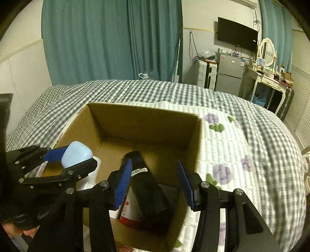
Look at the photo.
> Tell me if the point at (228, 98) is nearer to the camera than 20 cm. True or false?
False
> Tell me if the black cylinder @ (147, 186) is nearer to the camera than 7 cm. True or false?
False
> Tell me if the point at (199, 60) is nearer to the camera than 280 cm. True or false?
True
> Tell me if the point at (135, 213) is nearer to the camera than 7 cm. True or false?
False
